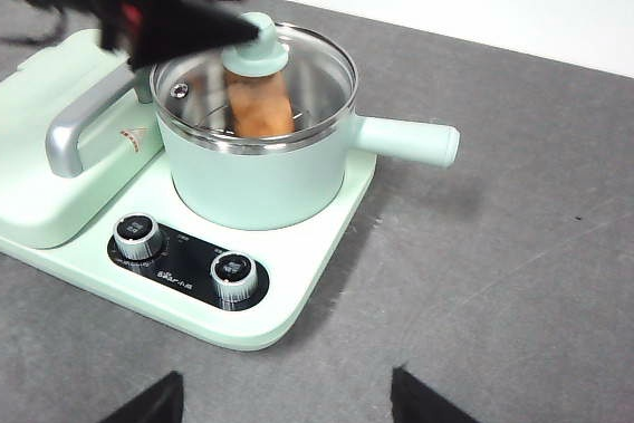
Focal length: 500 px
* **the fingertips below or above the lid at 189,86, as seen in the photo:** below
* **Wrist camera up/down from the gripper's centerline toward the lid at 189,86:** up
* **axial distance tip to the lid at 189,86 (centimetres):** 33
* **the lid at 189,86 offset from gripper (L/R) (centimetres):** 8 to the left
